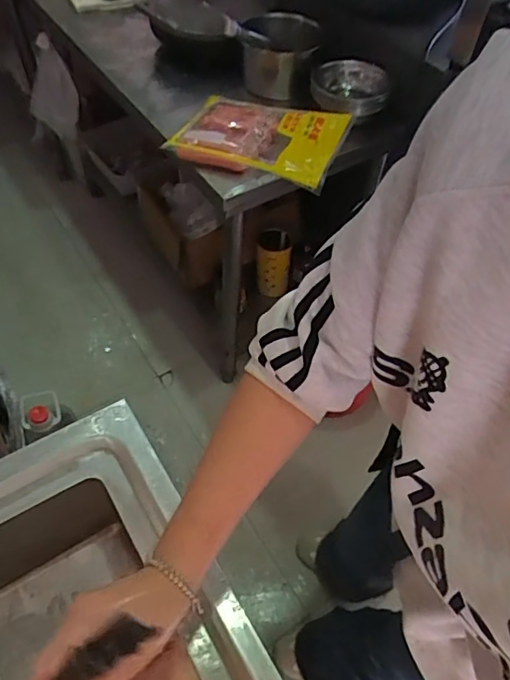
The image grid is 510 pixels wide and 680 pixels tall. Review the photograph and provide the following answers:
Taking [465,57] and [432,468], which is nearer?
[432,468]

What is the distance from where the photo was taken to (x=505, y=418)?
0.28 metres

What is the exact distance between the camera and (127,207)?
1.75m

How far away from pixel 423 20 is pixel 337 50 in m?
0.17

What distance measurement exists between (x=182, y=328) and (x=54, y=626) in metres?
0.90

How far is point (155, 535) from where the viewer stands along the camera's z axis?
615 mm

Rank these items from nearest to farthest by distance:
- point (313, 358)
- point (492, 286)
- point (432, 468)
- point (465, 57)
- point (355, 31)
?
point (492, 286)
point (432, 468)
point (313, 358)
point (465, 57)
point (355, 31)

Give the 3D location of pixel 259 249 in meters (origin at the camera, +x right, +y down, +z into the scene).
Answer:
(0.014, -0.254, 1.453)

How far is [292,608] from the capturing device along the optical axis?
3.932 ft

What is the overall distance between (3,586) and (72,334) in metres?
1.06

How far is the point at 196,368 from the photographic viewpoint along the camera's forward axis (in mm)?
1507

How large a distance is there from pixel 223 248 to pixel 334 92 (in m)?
0.51

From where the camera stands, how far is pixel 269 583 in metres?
1.24

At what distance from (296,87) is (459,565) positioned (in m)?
1.04

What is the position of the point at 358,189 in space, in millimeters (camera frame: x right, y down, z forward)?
(298, -431, 1479)

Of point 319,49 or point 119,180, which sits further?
point 119,180

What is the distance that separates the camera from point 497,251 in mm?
242

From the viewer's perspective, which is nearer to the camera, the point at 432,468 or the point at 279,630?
the point at 432,468

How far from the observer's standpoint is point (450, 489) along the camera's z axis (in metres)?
0.33

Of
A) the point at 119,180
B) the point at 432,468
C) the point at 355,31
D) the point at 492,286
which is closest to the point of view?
the point at 492,286

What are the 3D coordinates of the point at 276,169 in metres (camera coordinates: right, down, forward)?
(0.039, -0.307, 0.929)

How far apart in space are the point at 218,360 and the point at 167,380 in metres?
0.17

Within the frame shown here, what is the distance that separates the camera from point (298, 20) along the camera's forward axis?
110.5 cm
